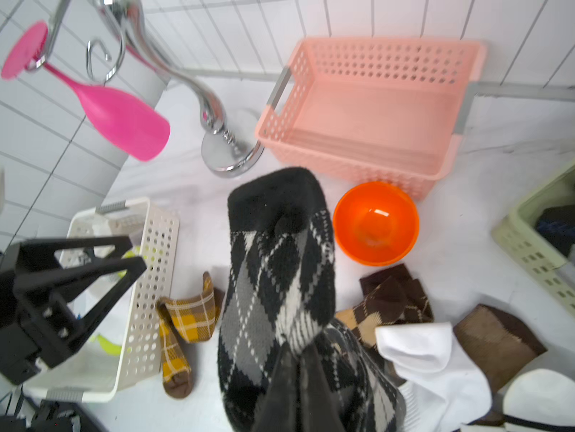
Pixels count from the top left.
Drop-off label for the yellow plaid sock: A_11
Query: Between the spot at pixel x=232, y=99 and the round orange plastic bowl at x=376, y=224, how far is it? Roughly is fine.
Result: 17 inches.
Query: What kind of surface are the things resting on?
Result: They are resting on a white, lightly marbled countertop or tabletop.
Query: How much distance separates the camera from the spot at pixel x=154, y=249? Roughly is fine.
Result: 17 inches.
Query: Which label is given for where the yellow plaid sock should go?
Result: A_11
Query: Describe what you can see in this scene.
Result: A gripper holds a black and grey argyle sock over a pale surface, with more socks lying around it. Several plastic baskets and an orange bowl sit nearby. A pink utensil hangs from a metal stand in front of a white tiled wall.
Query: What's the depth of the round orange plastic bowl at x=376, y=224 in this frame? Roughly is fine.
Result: 14 inches.
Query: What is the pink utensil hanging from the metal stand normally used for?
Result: Cooking or serving food
